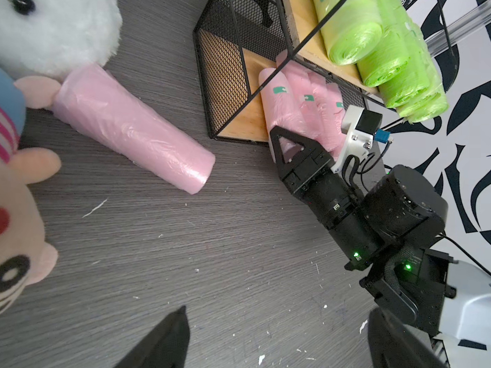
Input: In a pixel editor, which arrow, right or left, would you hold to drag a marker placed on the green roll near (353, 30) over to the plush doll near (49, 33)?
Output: Left.
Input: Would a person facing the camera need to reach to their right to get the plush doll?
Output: Yes.
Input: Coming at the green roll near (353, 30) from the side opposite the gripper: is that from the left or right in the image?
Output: Right.
